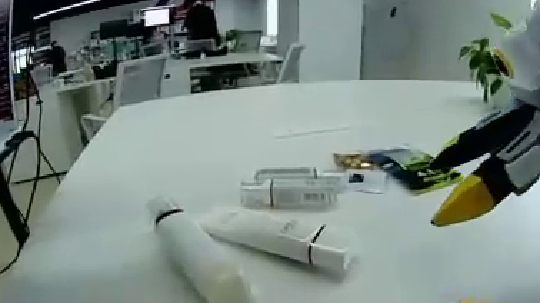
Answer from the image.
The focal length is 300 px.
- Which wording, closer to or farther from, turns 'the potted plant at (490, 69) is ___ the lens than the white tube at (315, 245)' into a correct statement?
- farther from
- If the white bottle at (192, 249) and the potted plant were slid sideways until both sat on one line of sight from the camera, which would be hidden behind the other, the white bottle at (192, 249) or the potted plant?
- the potted plant
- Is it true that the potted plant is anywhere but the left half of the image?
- yes
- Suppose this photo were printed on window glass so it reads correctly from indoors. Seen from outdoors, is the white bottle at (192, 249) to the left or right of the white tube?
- right
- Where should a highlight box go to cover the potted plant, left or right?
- right
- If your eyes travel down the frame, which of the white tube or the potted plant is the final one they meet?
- the white tube
